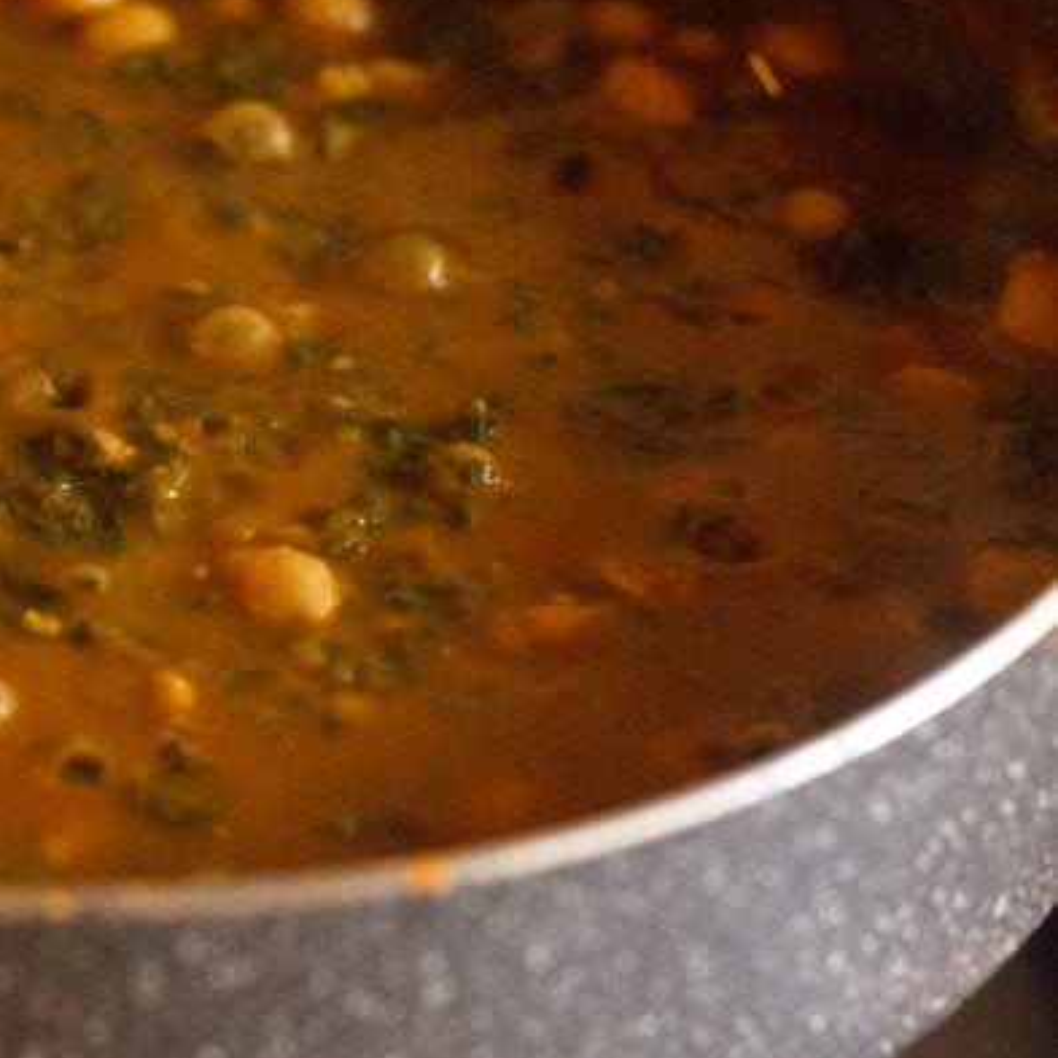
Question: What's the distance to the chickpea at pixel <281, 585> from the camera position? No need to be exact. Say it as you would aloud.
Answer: Thirty-six centimetres

